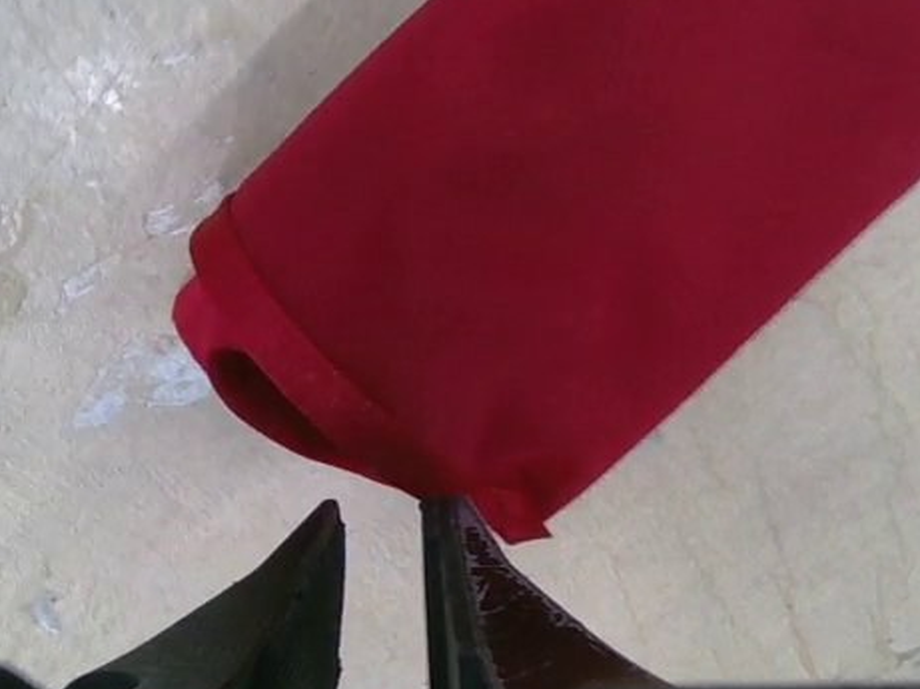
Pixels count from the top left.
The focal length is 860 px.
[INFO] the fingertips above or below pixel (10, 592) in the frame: above
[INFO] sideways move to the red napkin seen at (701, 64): right: 2 inches
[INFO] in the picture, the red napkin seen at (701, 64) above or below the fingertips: above
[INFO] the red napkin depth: 5 inches
